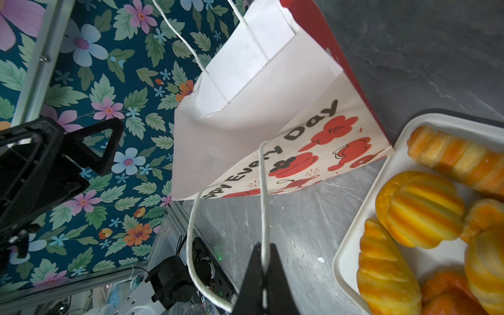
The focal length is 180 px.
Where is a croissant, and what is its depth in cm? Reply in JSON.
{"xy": [389, 288], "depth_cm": 22.5}
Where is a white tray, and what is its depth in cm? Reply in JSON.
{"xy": [426, 260], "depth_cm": 25.6}
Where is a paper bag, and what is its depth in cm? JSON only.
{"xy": [324, 114], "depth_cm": 11.6}
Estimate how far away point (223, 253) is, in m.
0.489
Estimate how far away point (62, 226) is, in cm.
49.5
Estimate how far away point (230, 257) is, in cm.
47.4
